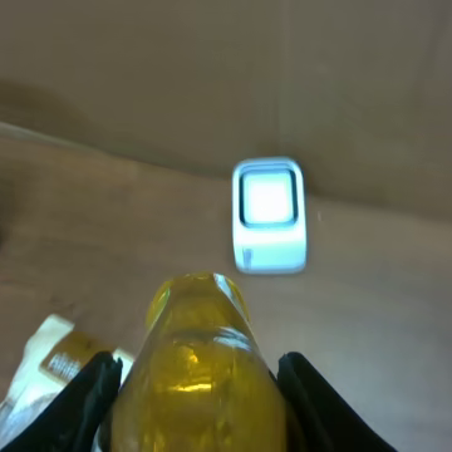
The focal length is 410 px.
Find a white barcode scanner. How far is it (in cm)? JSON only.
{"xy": [270, 245], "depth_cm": 48.9}
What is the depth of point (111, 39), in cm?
49.0
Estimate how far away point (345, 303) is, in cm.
50.0
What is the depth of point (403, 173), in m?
0.505
